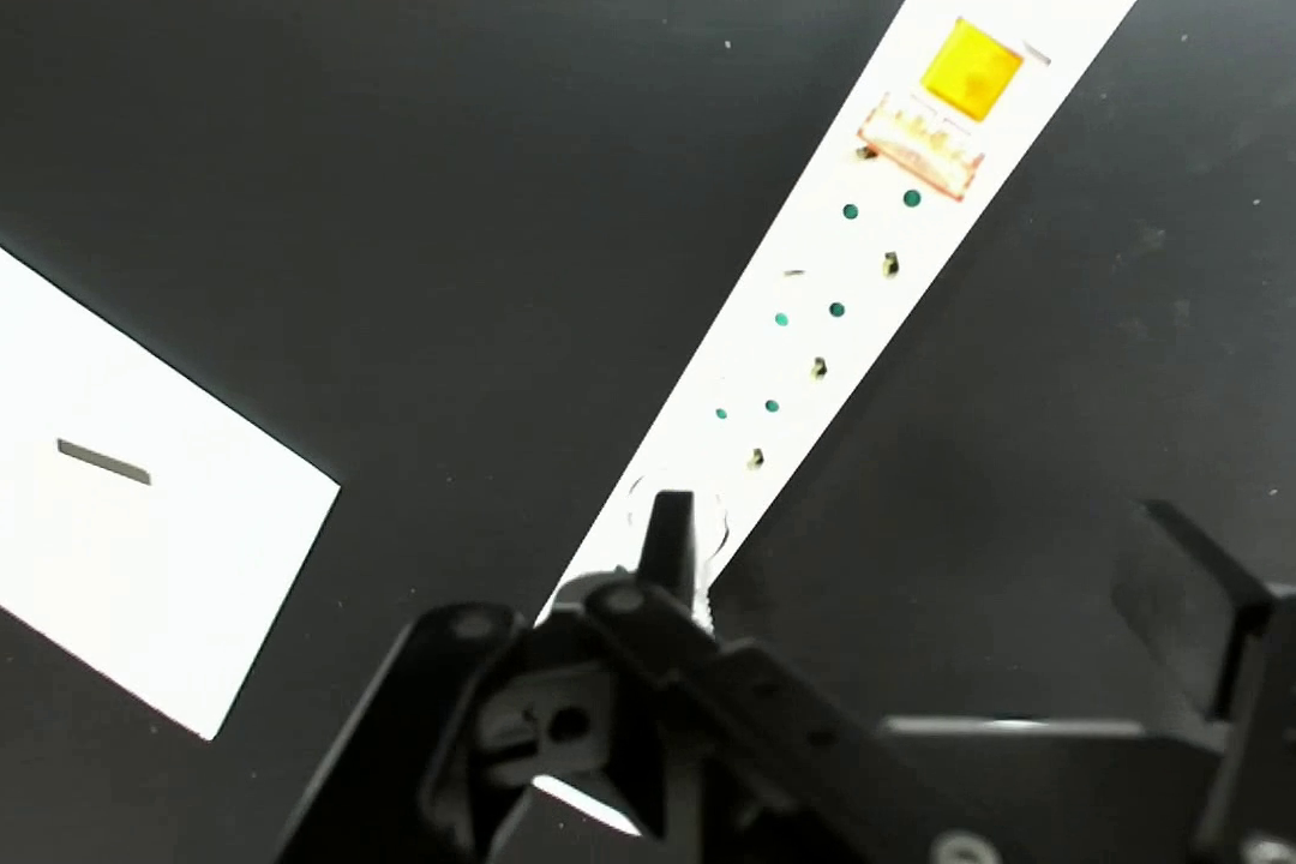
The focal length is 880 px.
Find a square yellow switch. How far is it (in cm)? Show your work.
Pixel: (973, 70)
Edge pixels: (940, 52), (1003, 92)
Size in pixels = √((1003 − 940)² + (92 − 52)²) = 75 px
Real size ≈ 2.0 cm
Distance from the camera = focal length × real size ÷ size in pixels = 880 × 2.0 ÷ 75 = 23.5 cm
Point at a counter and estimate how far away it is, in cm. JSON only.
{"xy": [456, 240], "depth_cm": 33.8}
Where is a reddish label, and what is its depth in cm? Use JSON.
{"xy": [924, 144], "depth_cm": 25.5}
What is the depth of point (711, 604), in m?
0.39
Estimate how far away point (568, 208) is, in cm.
32.2
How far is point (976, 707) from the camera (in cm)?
38.4
